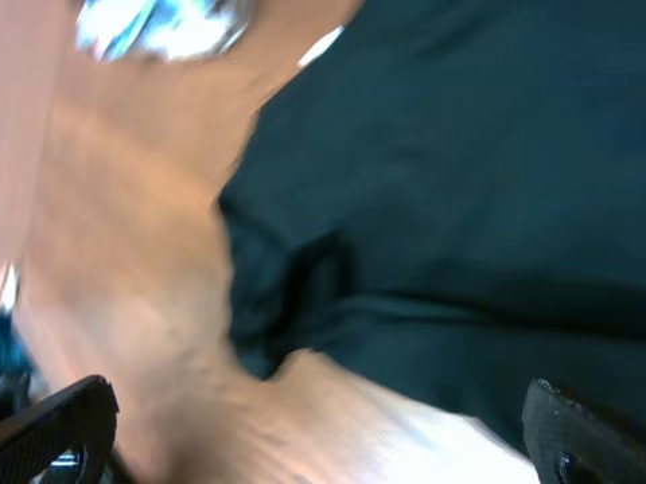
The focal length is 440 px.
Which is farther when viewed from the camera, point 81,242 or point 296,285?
point 81,242

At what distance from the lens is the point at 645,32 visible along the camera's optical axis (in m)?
0.215

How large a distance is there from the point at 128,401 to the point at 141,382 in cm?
4.2

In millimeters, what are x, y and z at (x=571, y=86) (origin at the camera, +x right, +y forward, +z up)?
(138, 242, 87)

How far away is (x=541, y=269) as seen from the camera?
0.250 meters

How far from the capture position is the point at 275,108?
15.01 inches

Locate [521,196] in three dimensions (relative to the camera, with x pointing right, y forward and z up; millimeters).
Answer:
(117, 258, 27)

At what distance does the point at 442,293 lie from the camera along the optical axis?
11.25 inches

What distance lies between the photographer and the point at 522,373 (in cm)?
24.7

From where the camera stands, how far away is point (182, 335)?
1.515 feet

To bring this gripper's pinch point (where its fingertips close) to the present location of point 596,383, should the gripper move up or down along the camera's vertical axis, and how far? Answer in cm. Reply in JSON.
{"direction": "down", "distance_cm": 4.1}

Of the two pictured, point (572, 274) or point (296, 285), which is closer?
point (572, 274)

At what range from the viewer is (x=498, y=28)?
10.36 inches

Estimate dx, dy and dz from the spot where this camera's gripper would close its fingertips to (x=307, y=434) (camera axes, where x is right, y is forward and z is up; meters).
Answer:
(-0.012, 0.258, -0.122)

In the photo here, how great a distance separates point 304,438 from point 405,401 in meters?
0.103

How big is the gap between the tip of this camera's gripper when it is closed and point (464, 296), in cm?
20.2

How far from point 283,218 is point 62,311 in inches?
18.75

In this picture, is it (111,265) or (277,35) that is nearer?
(277,35)

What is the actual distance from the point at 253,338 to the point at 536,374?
0.732 feet

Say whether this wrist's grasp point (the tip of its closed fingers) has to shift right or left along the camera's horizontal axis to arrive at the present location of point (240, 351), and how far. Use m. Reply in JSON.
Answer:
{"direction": "left", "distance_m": 0.074}

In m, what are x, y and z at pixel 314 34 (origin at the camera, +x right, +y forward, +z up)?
(-0.007, 0.363, 0.174)

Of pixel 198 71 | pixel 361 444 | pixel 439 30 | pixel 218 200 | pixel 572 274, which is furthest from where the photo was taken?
pixel 198 71

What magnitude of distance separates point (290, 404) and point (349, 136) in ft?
0.732

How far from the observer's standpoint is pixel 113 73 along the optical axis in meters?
0.576

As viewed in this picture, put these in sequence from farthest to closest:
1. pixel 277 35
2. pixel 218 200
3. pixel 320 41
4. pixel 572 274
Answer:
pixel 218 200 > pixel 277 35 > pixel 320 41 > pixel 572 274

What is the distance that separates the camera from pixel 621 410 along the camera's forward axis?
0.226 meters

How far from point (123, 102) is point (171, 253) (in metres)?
0.227
